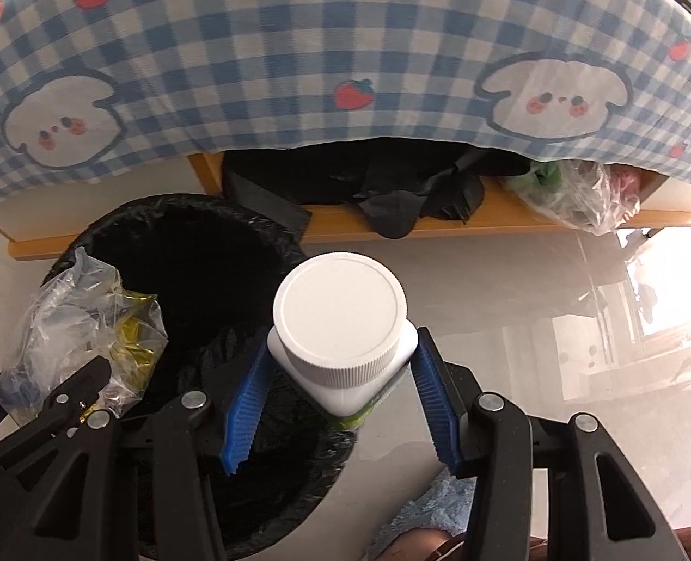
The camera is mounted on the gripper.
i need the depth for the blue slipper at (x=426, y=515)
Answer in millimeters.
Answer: It's 320 millimeters away.
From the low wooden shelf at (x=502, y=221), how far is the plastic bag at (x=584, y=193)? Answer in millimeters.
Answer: roughly 102 millimeters
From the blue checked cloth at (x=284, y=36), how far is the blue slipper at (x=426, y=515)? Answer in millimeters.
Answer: I get 459 millimeters.
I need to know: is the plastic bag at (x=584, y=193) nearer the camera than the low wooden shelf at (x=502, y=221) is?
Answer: Yep
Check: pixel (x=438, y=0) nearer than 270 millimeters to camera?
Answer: Yep
